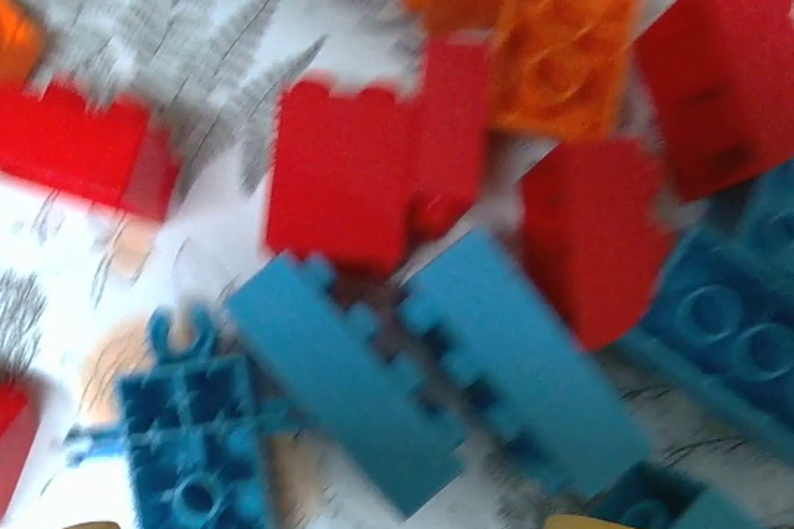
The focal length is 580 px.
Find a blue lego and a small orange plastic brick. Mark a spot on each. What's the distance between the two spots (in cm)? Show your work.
Blue lego: pixel (524, 378), depth ≈ 12.7 cm
Small orange plastic brick: pixel (563, 27), depth ≈ 13.9 cm
Difference in the image plane ≈ 8.6 cm
Depth difference = 13.9 − 12.7 = 1.2 cm
Distance = √(difference in the image plane² + depth difference²) = √(8.6² + 1.2²) = 8.7 cm
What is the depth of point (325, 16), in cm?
16.2
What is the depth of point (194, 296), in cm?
16.0
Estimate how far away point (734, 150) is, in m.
0.135
